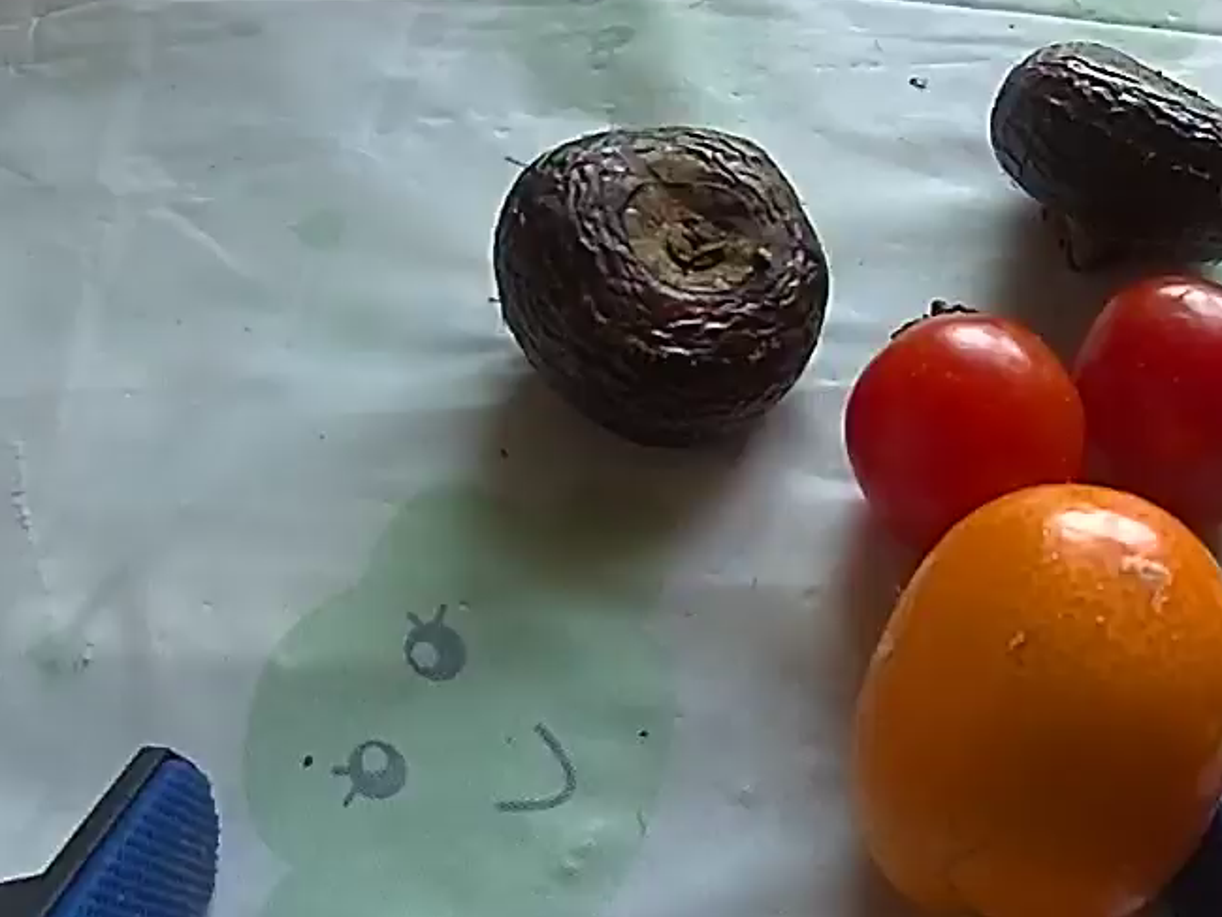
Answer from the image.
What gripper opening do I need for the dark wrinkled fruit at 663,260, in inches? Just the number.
1.5
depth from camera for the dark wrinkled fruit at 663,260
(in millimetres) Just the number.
128
